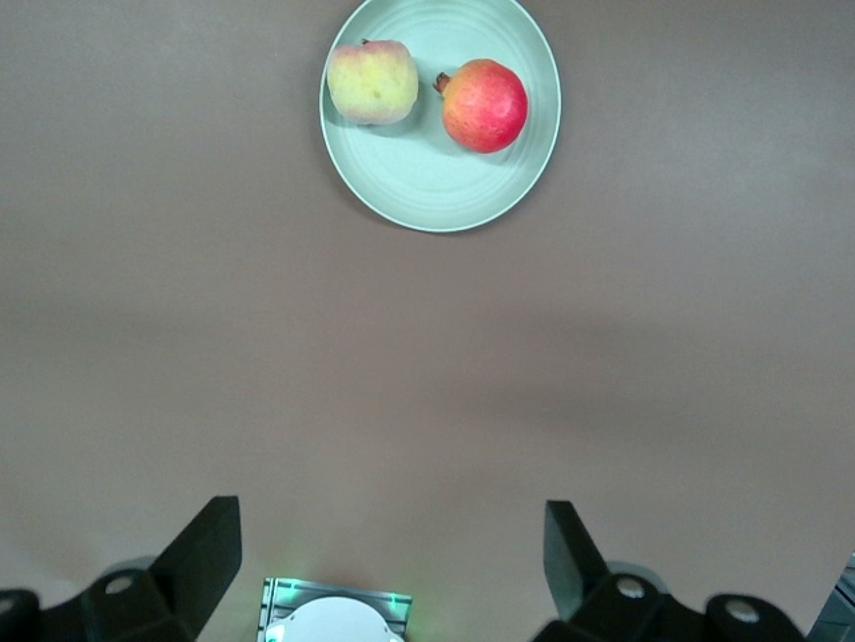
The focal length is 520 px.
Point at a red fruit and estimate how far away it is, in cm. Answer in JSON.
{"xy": [485, 107], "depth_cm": 43.6}
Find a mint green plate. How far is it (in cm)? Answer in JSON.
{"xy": [405, 167], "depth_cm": 51.5}
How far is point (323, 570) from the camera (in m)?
0.666
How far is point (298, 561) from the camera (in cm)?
66.0
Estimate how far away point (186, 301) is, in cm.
55.2
